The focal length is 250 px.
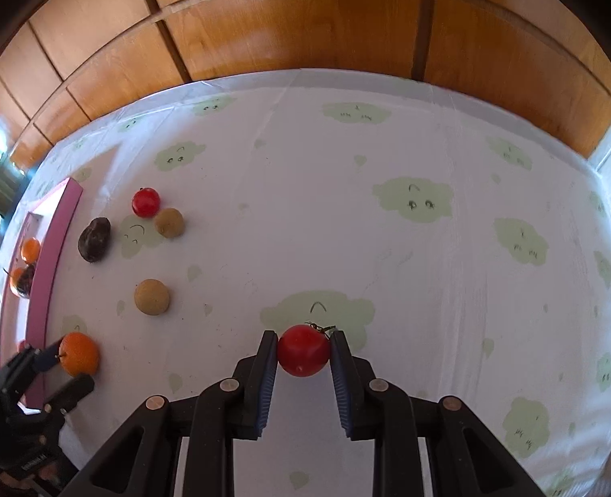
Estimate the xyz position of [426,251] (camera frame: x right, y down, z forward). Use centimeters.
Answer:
(8.2, 0.1, 15.4)

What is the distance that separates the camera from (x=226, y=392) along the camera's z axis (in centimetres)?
6.9

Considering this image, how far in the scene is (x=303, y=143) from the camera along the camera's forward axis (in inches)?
8.19

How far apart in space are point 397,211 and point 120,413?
262mm

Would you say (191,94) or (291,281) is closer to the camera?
(291,281)

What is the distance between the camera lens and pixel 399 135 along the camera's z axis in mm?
204

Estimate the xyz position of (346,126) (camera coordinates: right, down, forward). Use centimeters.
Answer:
(3.9, -11.7, 21.4)

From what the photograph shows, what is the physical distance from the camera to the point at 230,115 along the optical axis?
244 mm

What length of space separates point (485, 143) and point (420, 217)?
146 mm

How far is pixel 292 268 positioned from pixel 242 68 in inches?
13.98

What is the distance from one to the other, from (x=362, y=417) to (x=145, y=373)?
15.4cm

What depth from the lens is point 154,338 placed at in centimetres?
14.4

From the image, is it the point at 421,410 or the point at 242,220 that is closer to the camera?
the point at 421,410

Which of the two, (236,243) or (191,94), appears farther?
(191,94)

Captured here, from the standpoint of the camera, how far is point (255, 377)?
0.077m

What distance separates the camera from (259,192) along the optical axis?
0.188m

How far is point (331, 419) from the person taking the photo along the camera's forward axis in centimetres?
11.5

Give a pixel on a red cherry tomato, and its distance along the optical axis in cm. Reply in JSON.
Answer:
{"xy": [303, 350], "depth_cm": 10.4}
